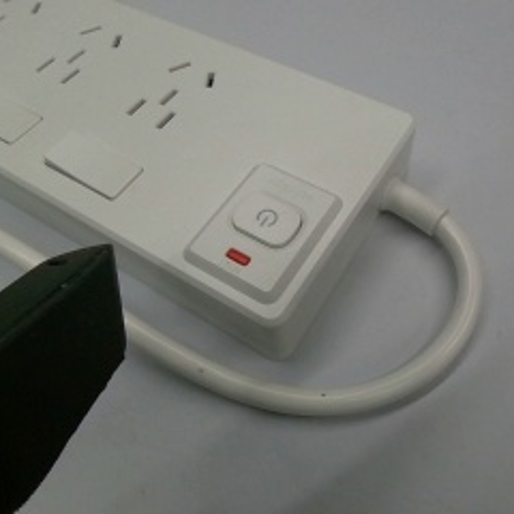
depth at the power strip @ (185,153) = 14 cm
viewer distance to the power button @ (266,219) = 13 cm
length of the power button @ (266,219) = 2 cm
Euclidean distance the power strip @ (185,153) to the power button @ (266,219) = 4 cm
